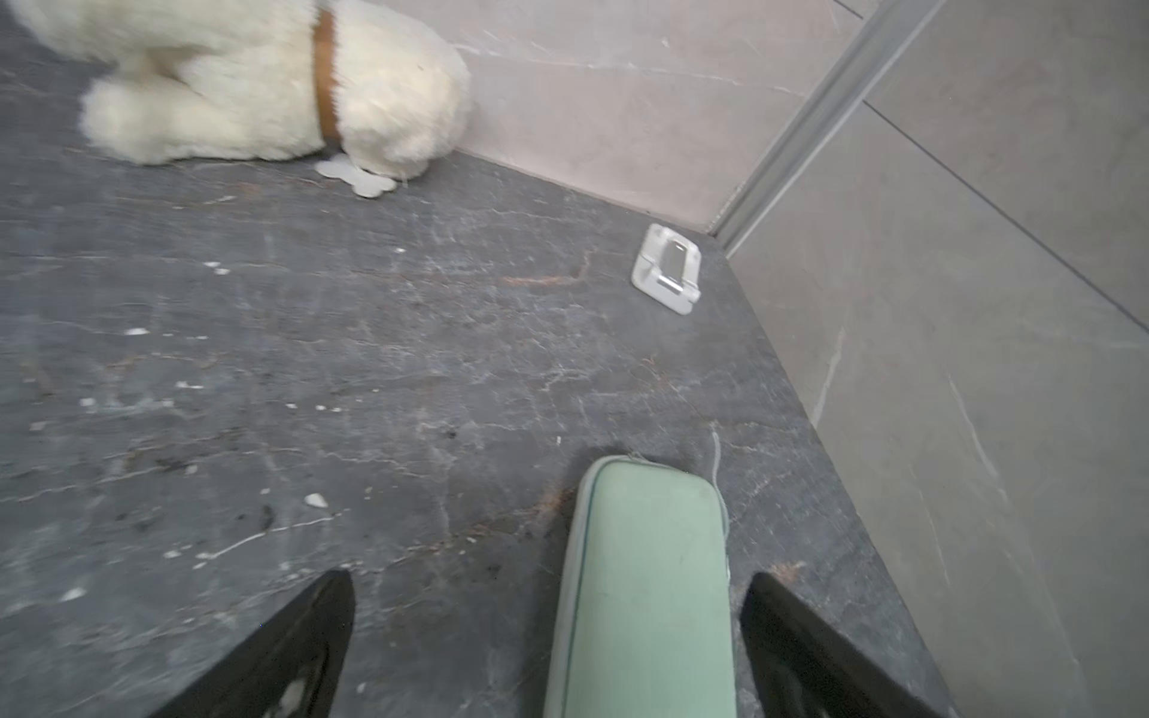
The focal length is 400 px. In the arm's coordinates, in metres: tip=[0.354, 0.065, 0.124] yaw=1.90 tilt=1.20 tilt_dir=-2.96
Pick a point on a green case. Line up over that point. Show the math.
Green case: at (647, 590)
Going straight down, the gripper lands at: (469, 654)
Offset right in the image ≈ 0.074 m
Offset up in the image ≈ 0.023 m
Image right, in the arm's axes = (cos(yaw), sin(yaw)) = (cos(1.90), sin(1.90)) = (-0.323, 0.946)
Image up, in the arm's axes = (-sin(yaw), cos(yaw)) = (-0.946, -0.323)
Move = offset right × image right + offset up × image up = 0.074 × (-0.323, 0.946) + 0.023 × (-0.946, -0.323) = (-0.046, 0.063) m
New position = tip + move = (0.354, 0.065) + (-0.046, 0.063) = (0.308, 0.128) m
Length of the move = √((-0.046)² + 0.063²) = 0.078 m
Lined up before moving (within 0.02 m)? 0.078 ≥ 0.02, so no
